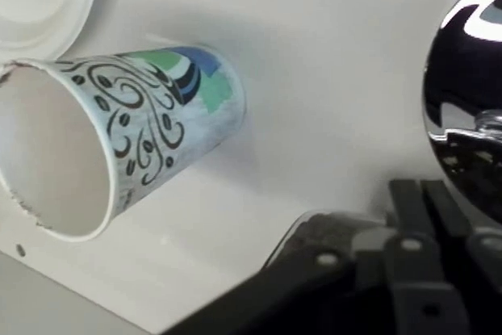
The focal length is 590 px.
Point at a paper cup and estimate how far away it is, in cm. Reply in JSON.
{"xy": [100, 122], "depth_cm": 24.6}
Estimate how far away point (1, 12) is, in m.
0.43
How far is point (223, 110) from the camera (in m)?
0.32
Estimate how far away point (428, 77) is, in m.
0.27
